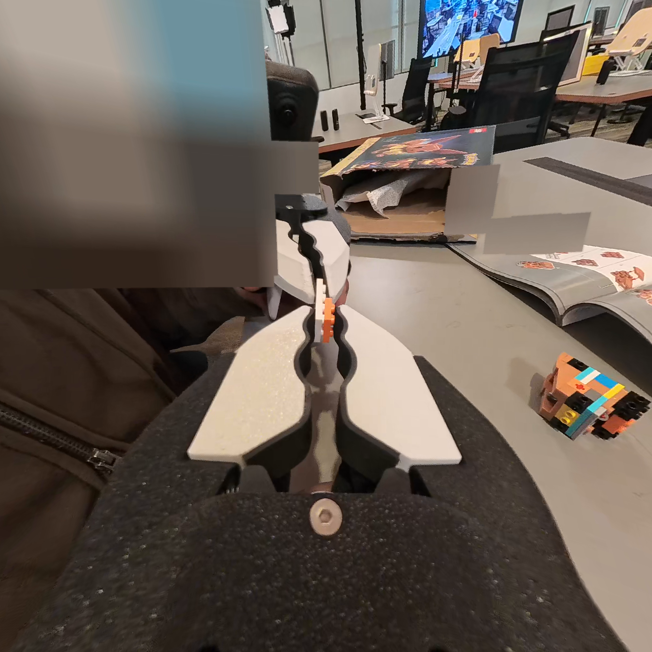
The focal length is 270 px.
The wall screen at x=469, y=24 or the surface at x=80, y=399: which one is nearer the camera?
The surface at x=80, y=399

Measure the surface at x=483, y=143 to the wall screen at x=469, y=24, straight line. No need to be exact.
246 inches

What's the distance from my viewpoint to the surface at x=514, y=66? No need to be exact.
62 inches

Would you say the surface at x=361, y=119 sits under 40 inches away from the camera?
No

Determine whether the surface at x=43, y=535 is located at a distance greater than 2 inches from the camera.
Yes

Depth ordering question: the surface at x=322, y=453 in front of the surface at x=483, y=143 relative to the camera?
Yes

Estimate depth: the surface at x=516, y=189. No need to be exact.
19 inches

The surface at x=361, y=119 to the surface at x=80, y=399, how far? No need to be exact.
99 inches

